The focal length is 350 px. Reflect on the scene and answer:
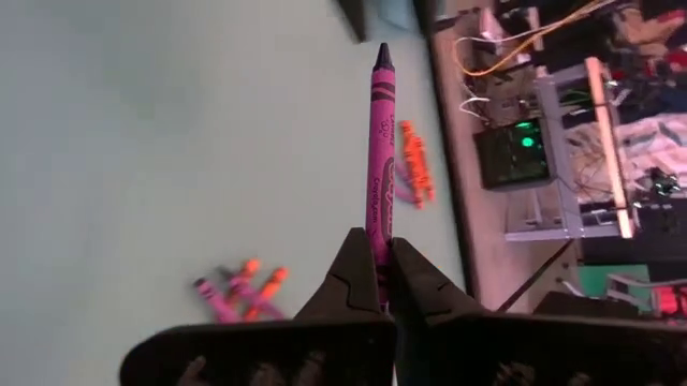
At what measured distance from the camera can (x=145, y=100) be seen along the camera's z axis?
9.17 inches

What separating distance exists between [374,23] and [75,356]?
0.441 m

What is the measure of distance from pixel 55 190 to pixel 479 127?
8.718ft

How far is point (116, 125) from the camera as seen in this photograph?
0.217 meters

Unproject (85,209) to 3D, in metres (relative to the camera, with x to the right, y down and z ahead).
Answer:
(-0.152, 0.009, 0.199)

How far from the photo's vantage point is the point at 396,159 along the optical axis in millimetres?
433

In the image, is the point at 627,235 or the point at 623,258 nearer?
the point at 627,235

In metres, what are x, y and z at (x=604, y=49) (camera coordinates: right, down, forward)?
(1.667, -0.945, 2.255)

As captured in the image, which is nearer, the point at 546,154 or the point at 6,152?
the point at 6,152

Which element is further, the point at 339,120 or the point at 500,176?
the point at 500,176

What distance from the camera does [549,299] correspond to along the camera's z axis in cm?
276.8

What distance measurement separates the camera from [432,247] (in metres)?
0.461

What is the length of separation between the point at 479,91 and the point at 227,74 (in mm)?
2678

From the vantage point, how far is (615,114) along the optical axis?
2297mm

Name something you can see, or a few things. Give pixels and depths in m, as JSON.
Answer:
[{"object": "purple crayon", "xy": [381, 161], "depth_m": 0.101}]

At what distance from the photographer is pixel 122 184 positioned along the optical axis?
0.705ft

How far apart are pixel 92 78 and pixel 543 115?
2628 mm

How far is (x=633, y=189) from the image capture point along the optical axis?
2337mm
